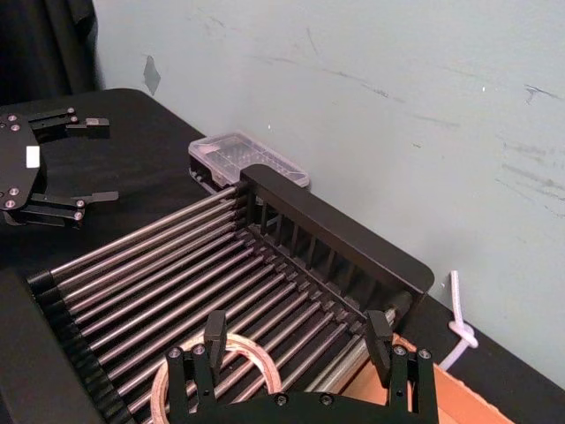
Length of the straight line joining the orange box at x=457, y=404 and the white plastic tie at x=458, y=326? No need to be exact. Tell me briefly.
About 3 inches.
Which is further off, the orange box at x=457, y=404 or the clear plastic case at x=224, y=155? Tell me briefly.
The clear plastic case is farther.
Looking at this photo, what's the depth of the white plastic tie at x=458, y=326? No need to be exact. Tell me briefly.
13 inches.
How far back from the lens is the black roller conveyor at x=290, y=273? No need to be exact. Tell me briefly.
Its depth is about 14 inches.
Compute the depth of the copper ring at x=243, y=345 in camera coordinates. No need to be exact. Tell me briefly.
Estimated at 11 inches.
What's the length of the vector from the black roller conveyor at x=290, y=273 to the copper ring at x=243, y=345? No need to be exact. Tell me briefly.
They're about 4 inches apart.
